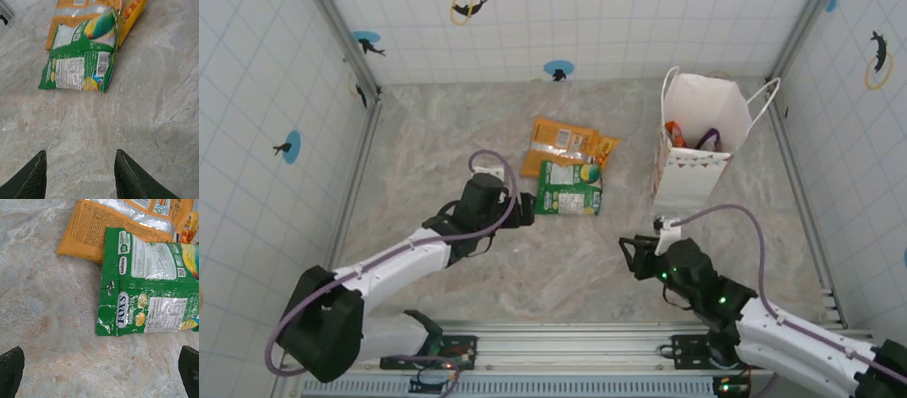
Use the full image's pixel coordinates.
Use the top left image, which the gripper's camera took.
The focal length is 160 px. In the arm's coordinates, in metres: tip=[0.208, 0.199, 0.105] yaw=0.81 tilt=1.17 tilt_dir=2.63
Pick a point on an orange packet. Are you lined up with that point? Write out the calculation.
Orange packet: at (76, 8)
Going straight down, the gripper lands at: (128, 184)
Error right in the picture ≈ -0.031 m
Error up in the picture ≈ 0.306 m
Picture right, in the arm's axes = (cos(yaw), sin(yaw)) = (cos(0.81), sin(0.81)) = (0.689, 0.724)
Picture up, in the arm's axes = (-sin(yaw), cos(yaw)) = (-0.724, 0.689)
Move = error right · picture right + error up · picture up = -0.031 · (0.689, 0.724) + 0.306 · (-0.724, 0.689) = (-0.243, 0.188) m
Target = tip + move = (0.208, 0.199) + (-0.243, 0.188) = (-0.035, 0.387) m
Length of the move = √((-0.243)² + 0.188²) = 0.307 m
Lined up (within 0.02 m)? 0.307 ≥ 0.02, so no
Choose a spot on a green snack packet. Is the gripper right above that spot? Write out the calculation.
Green snack packet: at (82, 62)
Going straight down, the gripper lands at: (128, 184)
Error right in the picture ≈ -0.031 m
Error up in the picture ≈ 0.164 m
Picture right, in the arm's axes = (cos(yaw), sin(yaw)) = (cos(0.81), sin(0.81)) = (0.689, 0.724)
Picture up, in the arm's axes = (-sin(yaw), cos(yaw)) = (-0.724, 0.689)
Move = error right · picture right + error up · picture up = -0.031 · (0.689, 0.724) + 0.164 · (-0.724, 0.689) = (-0.140, 0.091) m
Target = tip + move = (0.208, 0.199) + (-0.140, 0.091) = (0.068, 0.290) m
Length of the move = √((-0.140)² + 0.091²) = 0.167 m
Lined up (within 0.02 m)? 0.167 ≥ 0.02, so no
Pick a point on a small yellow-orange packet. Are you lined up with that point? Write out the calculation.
Small yellow-orange packet: at (132, 14)
Going straight down, the gripper lands at: (128, 184)
Error right in the picture ≈ 0.058 m
Error up in the picture ≈ 0.235 m
Picture right, in the arm's axes = (cos(yaw), sin(yaw)) = (cos(0.81), sin(0.81)) = (0.689, 0.724)
Picture up, in the arm's axes = (-sin(yaw), cos(yaw)) = (-0.724, 0.689)
Move = error right · picture right + error up · picture up = 0.058 · (0.689, 0.724) + 0.235 · (-0.724, 0.689) = (-0.130, 0.204) m
Target = tip + move = (0.208, 0.199) + (-0.130, 0.204) = (0.078, 0.403) m
Length of the move = √((-0.130)² + 0.204²) = 0.242 m
Lined up (within 0.02 m)? 0.242 ≥ 0.02, so no
